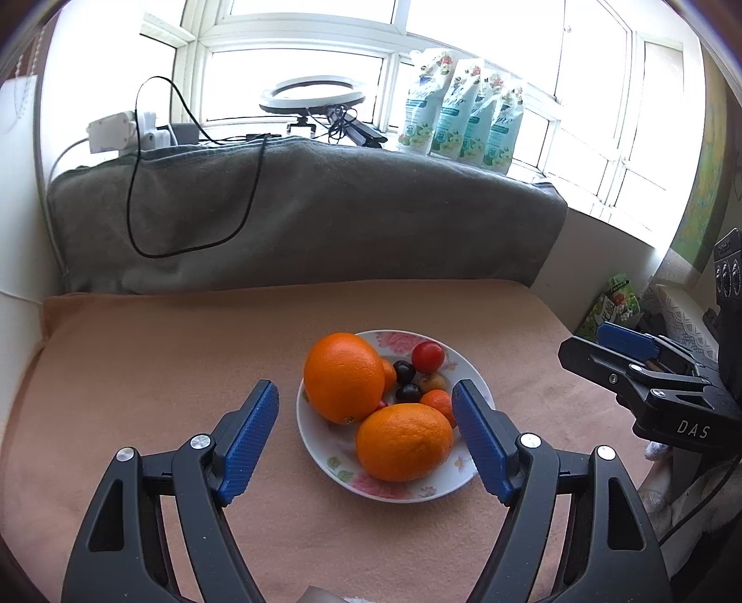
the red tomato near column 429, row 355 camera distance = 27 centimeters
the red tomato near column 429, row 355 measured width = 3 centimeters
